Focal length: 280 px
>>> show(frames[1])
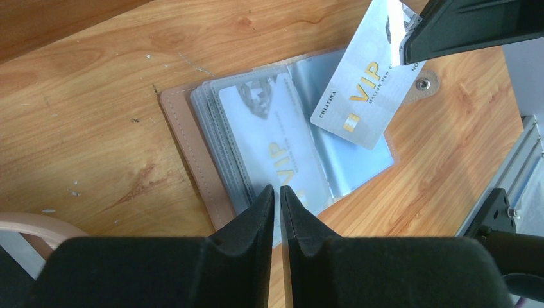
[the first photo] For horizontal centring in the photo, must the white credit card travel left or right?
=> Left
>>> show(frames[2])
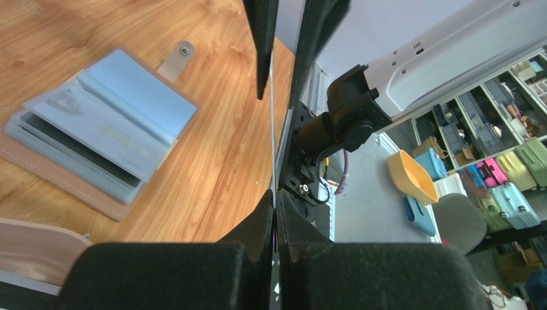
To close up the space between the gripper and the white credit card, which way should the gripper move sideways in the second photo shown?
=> Left
